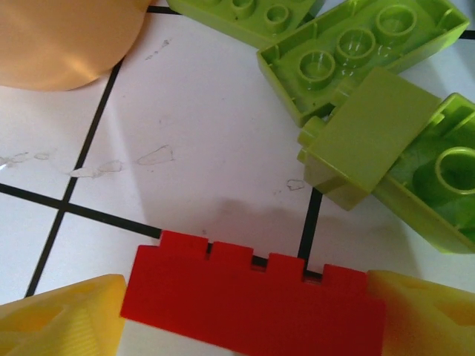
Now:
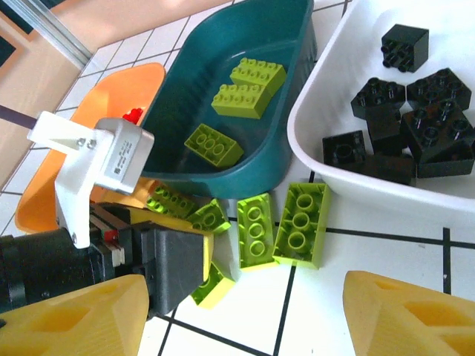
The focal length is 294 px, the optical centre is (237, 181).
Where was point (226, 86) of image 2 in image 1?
out of view
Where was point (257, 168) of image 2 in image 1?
out of view
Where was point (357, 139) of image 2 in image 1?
out of view
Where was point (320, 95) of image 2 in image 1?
out of view
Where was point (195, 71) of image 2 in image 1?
out of view
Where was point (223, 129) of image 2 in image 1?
out of view
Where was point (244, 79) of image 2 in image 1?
out of view
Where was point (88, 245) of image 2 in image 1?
out of view
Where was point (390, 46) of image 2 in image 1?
out of view
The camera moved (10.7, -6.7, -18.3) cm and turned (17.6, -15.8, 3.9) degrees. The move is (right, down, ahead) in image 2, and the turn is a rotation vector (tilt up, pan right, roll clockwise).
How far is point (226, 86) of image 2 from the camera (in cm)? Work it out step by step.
Same point in image 1: out of view, so can't triangulate
Depth: about 34.7 cm
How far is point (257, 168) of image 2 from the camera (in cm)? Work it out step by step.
Same point in image 1: out of view, so can't triangulate
Depth: about 22.9 cm
